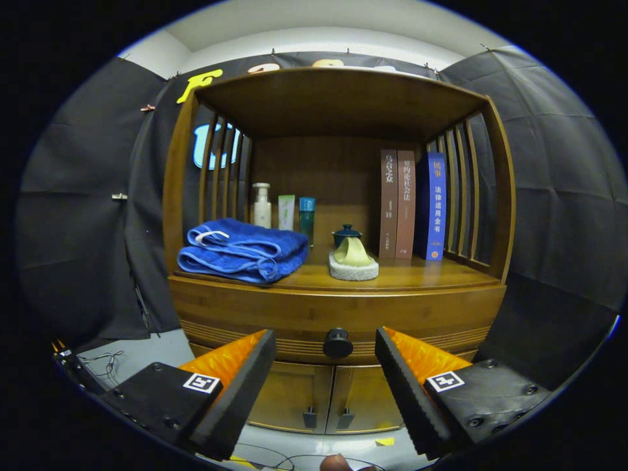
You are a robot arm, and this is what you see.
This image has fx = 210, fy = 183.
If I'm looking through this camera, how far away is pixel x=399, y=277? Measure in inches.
11.7
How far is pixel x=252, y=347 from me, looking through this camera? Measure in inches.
4.3
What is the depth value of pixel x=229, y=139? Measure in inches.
17.5
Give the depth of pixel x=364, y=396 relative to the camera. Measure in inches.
10.7
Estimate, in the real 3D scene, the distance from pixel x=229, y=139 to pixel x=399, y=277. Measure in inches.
19.6
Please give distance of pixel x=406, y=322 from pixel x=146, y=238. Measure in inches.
50.6
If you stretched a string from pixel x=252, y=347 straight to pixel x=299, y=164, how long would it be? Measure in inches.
22.4
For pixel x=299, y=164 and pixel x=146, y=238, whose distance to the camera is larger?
pixel x=146, y=238
